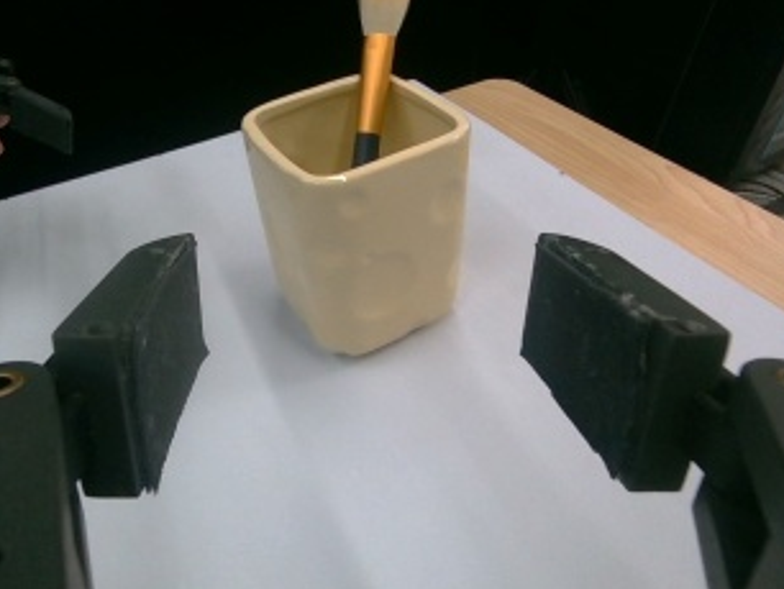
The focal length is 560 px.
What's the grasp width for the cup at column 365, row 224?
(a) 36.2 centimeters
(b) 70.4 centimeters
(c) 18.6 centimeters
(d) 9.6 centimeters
d

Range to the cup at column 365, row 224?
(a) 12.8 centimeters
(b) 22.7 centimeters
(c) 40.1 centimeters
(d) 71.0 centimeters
b

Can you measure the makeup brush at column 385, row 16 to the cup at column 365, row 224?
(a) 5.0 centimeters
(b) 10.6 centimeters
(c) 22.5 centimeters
b

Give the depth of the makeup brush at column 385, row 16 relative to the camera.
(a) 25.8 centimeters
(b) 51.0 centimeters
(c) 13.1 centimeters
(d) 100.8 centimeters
a

